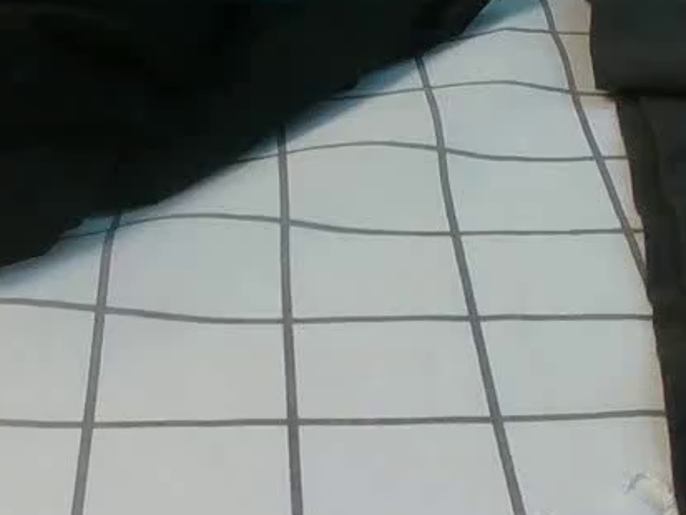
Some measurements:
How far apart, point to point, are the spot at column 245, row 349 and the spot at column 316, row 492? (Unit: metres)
around 0.054m
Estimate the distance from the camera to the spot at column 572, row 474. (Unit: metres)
around 0.339m
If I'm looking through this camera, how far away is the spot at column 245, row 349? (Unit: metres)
around 0.374m
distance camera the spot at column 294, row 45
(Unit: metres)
around 0.485m
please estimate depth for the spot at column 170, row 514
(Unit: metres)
around 0.324m
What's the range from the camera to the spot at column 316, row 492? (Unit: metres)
around 0.332m
